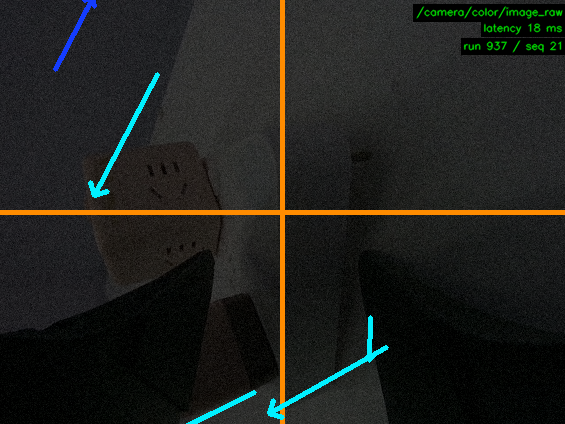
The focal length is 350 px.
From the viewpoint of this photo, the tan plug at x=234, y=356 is 0.145 m away.
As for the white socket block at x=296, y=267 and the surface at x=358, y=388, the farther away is the surface at x=358, y=388.
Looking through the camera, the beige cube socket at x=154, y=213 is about 0.163 m away.
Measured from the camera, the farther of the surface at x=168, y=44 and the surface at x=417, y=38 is the surface at x=168, y=44.
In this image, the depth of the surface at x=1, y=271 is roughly 0.699 m.
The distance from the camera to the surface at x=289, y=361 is 0.147 m.
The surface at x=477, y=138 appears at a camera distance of 0.109 m.
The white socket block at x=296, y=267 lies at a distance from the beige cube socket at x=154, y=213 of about 0.076 m.
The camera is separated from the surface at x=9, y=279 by 0.750 m.
